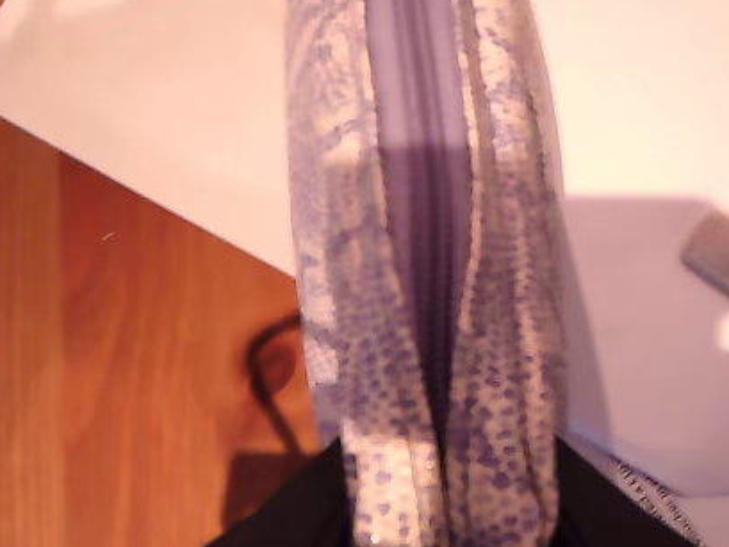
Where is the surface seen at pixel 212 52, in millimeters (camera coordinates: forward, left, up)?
(266, 49, 72)

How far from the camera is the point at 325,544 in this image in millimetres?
90

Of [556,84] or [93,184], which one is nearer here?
[556,84]

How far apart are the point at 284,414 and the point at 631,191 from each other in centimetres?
11.8

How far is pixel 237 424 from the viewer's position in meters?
0.24

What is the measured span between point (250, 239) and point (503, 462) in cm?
17.5

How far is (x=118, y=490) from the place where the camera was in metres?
0.24

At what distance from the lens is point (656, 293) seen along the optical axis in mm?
217

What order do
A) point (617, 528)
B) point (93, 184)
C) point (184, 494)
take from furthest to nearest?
1. point (93, 184)
2. point (184, 494)
3. point (617, 528)

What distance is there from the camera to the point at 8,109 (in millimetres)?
279

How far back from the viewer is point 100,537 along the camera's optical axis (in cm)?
24.0

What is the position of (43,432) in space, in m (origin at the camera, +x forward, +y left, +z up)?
(0.251, 0.095, -0.047)

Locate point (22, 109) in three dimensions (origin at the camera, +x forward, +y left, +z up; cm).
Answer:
(27.8, 11.2, 5.4)

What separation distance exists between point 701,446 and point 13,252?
0.21 metres

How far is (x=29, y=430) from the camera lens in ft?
0.83

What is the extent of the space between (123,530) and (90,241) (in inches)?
3.47

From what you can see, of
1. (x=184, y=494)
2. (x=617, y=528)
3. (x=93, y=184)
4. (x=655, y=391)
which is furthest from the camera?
(x=93, y=184)

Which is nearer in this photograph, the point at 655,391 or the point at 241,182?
the point at 655,391

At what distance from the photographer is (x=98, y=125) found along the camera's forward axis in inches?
10.63

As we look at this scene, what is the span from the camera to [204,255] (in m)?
0.25

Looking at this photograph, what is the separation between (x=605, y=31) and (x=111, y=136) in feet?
0.52

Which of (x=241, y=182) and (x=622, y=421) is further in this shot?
(x=241, y=182)

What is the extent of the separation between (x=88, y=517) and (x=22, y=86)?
0.14 meters
